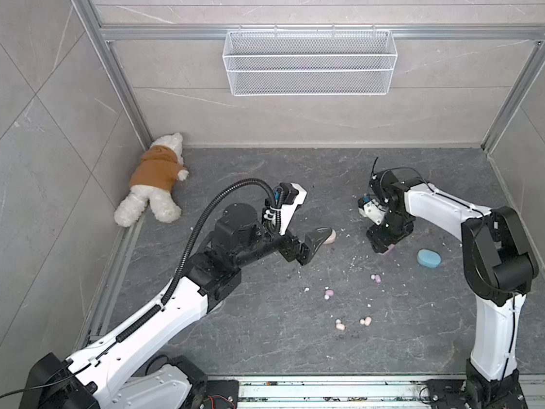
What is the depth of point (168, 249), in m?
0.99
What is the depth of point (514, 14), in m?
0.92
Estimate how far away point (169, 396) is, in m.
0.60
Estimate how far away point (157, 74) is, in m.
1.06
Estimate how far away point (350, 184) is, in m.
1.13
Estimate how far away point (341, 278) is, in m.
0.93
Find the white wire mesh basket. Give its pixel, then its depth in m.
(374, 53), 0.941 m
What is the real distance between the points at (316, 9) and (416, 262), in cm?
71.2
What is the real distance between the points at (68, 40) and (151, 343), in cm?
75.0
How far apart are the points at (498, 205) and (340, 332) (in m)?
0.63
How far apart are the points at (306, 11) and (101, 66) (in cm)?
58.6
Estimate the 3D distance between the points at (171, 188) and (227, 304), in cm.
40.3
